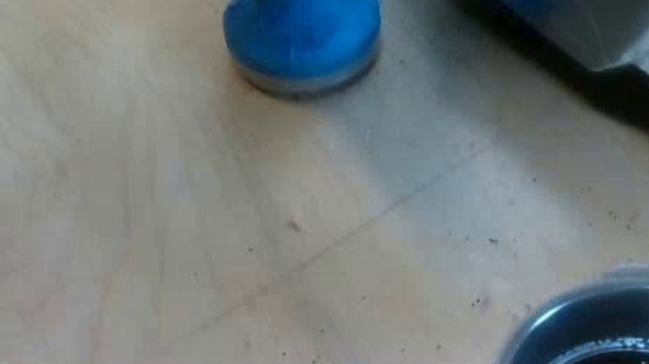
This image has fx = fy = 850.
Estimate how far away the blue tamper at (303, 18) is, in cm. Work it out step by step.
Actual size: about 4.9 cm
Edges: (224, 18), (380, 18)
Size in pixels = 380 - 224 = 156 px
Depth = focal length * actual size / size in pixels = 850 * 4.9 / 156 = 26.7 cm
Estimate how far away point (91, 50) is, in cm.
28.7
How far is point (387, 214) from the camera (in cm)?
24.3
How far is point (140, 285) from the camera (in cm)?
23.4
